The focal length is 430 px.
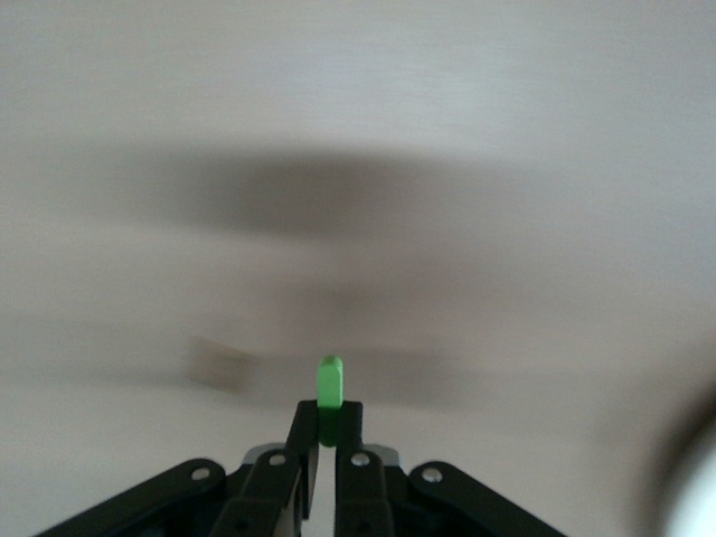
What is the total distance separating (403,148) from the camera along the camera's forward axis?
0.562 ft

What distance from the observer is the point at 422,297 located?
0.19m

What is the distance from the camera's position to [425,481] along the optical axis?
107 mm

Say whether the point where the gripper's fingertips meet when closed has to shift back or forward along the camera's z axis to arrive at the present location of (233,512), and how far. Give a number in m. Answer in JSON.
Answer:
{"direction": "back", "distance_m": 0.073}

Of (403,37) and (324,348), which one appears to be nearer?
(403,37)

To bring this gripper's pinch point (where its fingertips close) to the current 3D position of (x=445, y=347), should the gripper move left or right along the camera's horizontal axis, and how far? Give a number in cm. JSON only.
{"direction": "right", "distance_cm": 4.9}

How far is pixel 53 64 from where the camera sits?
0.17 metres

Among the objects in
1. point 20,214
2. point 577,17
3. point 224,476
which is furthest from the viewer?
point 20,214

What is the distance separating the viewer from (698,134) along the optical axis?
16.7cm

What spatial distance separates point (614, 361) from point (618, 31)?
13.6cm

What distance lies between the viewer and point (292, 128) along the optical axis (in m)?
0.17

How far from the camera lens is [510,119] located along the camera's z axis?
16.7 cm

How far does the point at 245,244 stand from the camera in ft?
0.60

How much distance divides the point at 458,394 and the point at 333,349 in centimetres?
6.2

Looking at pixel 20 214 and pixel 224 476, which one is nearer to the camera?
pixel 224 476

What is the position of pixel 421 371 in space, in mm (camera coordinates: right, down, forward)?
(28, 47, 199)

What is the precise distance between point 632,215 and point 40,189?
246 mm

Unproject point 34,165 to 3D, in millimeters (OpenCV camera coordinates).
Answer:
(-134, -43, 176)

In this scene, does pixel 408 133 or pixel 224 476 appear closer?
pixel 224 476

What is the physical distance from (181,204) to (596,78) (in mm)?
171

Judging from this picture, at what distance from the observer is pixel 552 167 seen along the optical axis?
0.17 meters

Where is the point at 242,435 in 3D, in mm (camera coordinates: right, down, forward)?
(-58, 81, 211)

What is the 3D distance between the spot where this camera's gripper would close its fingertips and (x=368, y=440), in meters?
0.05

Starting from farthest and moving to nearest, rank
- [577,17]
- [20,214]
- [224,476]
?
[20,214] → [577,17] → [224,476]

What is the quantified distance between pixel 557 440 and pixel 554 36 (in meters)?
0.18

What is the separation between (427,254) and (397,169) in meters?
0.04

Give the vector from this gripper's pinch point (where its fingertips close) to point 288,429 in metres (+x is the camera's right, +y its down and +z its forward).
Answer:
(-0.025, 0.017, 0.046)
